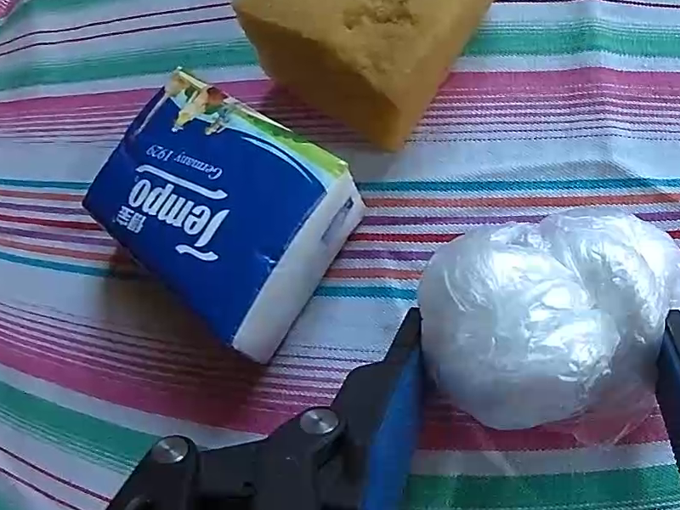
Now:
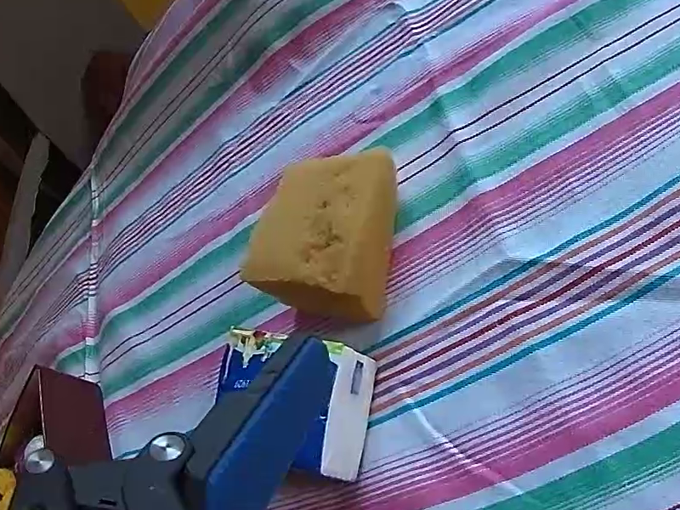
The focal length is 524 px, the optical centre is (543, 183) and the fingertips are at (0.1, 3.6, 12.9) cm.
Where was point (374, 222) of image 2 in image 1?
[457, 24]
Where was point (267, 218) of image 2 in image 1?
out of view
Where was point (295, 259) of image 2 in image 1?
[333, 17]
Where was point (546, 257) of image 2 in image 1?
[658, 185]
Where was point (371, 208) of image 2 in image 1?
[465, 5]
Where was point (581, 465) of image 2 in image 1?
[611, 466]
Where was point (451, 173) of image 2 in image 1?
[568, 25]
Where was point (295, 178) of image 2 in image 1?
out of view
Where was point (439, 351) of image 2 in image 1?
[464, 234]
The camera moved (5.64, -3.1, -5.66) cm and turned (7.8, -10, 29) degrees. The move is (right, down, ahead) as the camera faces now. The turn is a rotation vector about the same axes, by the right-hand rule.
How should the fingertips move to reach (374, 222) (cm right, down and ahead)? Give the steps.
Same point in image 1: (457, 24)
Lens distortion: small
With the camera's turn undone = (457, 24) rotated by (-7.8, 10, -29) degrees = (501, 135)
Shift in x = 501 - 374 = 127 px
Pixels from centre = 501 - 543 = -42 px
Depth = (focal length * move right - pixels from centre * move ahead) / shift = (524 * 5.64 - (-42) * (-5.66)) / 127 = (2955.36 - 237.72) / 127 = 2717.64 / 127 = 21.4 cm
Right of the camera ~ -7.2 cm
Down from the camera ~ 1.6 cm
Offset = (right, down, depth) - fingertips = (-7.2, 1.6, 21.4) - (0.1, 3.6, 12.9) = (-7.3, -2.0, 8.5) cm
Between the fingers? no
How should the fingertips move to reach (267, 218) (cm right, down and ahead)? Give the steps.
Same point in image 1: out of view, so can't triangulate
Depth ~ 21.0 cm
Right of the camera ~ -12.3 cm
Down from the camera ~ 1.5 cm
Offset = (right, down, depth) - fingertips = (-12.3, 1.5, 21.0) - (0.1, 3.6, 12.9) = (-12.4, -2.1, 8.1) cm
Between the fingers? no
